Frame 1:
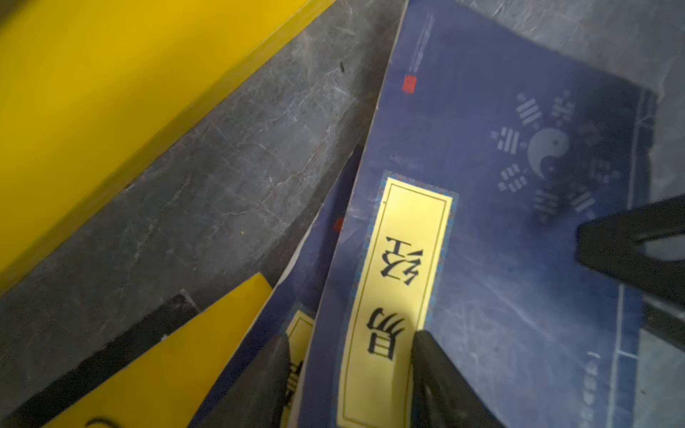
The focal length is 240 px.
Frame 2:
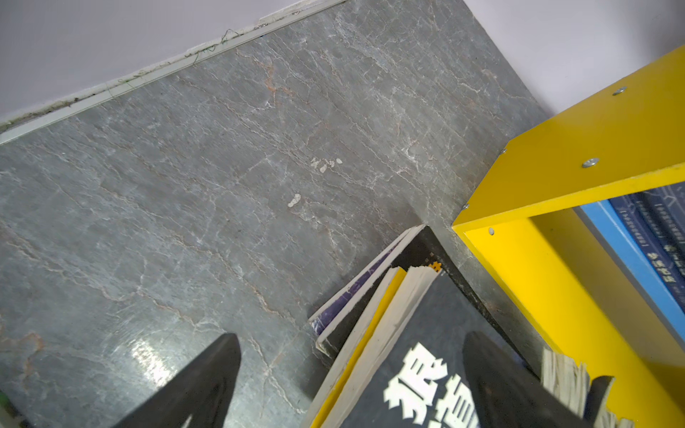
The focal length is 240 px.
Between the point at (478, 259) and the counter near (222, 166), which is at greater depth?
the point at (478, 259)
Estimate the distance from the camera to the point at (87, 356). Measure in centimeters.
17.4 cm
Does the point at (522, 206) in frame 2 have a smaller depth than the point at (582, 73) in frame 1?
nope
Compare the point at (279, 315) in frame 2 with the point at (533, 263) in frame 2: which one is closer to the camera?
the point at (279, 315) in frame 2
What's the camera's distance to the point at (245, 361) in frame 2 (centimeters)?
20.6 cm
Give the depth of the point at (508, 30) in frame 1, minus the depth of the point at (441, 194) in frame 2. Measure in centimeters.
-19.2 cm
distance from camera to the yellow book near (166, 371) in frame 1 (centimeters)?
9.7 cm
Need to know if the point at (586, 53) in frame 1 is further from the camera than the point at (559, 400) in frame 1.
yep
